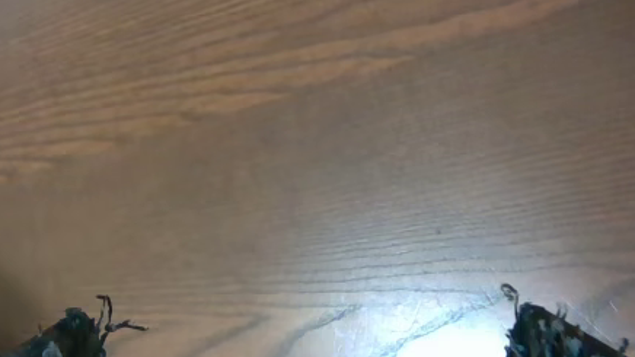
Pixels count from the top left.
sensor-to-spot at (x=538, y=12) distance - 0.324 m
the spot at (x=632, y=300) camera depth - 0.319 m
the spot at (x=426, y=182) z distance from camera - 0.356 m
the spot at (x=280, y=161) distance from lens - 0.393 m
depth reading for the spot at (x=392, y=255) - 0.369 m
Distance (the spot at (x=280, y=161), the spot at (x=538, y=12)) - 0.215 m
